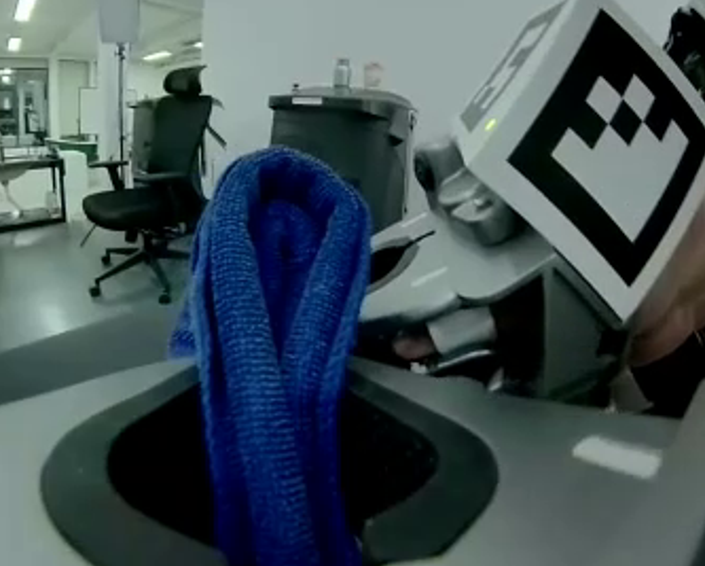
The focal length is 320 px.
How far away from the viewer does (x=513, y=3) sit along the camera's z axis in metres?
1.167

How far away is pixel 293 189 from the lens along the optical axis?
3.51 inches

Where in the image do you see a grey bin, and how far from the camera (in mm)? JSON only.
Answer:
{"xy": [339, 147], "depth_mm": 1108}

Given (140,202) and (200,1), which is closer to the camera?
(140,202)

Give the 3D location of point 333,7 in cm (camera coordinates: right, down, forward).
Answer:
(-2.4, -170.0, 154.8)

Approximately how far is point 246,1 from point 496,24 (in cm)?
190.5

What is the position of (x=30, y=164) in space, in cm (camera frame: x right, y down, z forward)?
(-240.4, -77.9, 151.1)

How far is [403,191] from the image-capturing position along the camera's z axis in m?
1.383

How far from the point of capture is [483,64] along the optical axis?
53.75 inches

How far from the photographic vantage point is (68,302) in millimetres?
1191

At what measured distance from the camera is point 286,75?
188.8 centimetres

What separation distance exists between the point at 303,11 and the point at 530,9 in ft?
4.621

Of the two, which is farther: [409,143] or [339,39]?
[339,39]

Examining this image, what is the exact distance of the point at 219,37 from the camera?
6.676 ft

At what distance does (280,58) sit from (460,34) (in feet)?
4.115

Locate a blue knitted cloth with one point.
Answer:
[276,391]

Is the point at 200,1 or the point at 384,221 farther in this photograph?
the point at 200,1

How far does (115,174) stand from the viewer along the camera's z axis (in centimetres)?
137.0

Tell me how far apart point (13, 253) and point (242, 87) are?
212.8cm
